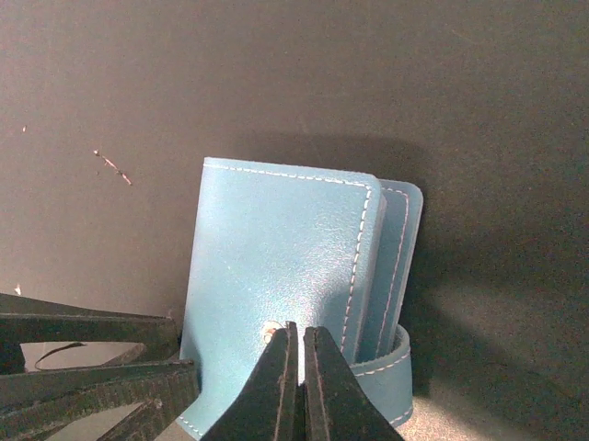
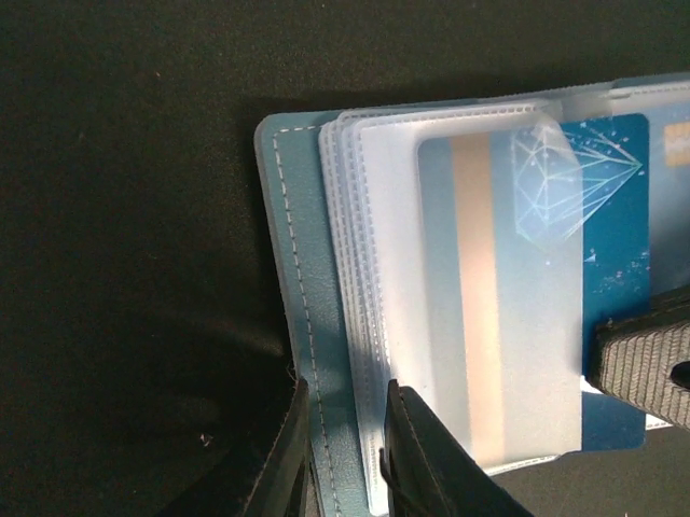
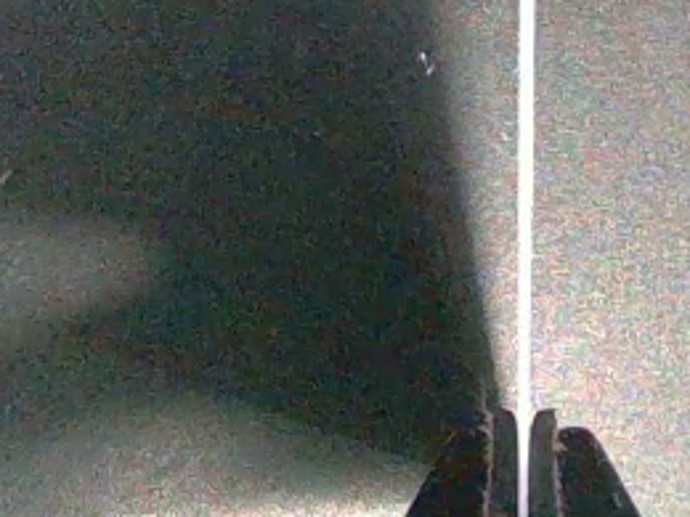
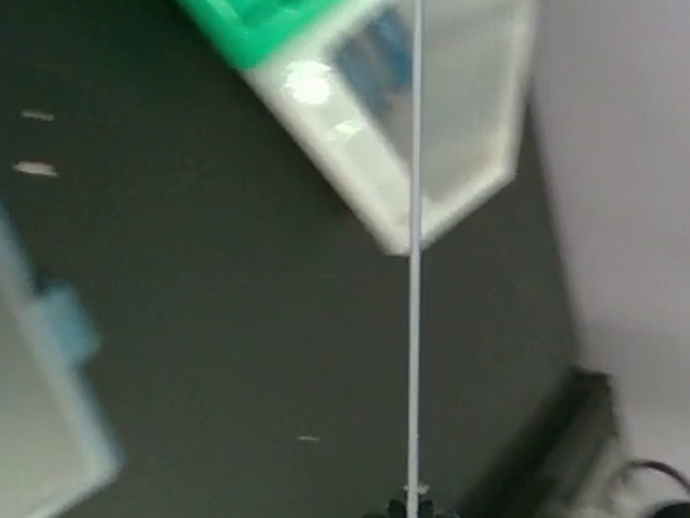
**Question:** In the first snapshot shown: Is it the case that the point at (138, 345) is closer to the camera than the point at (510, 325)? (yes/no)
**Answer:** No

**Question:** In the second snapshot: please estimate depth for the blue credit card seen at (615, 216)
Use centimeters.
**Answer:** 10.4 cm

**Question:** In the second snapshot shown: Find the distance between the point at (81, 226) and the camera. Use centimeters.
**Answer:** 7.4 cm

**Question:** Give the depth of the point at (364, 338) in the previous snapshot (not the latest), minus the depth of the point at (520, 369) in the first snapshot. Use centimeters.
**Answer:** 3.1 cm

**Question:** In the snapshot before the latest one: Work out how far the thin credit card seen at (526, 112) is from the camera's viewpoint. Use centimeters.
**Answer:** 12.6 cm

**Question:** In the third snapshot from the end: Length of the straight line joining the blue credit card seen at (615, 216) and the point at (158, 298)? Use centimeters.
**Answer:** 10.7 cm

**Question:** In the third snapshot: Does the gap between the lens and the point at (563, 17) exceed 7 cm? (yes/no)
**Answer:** Yes

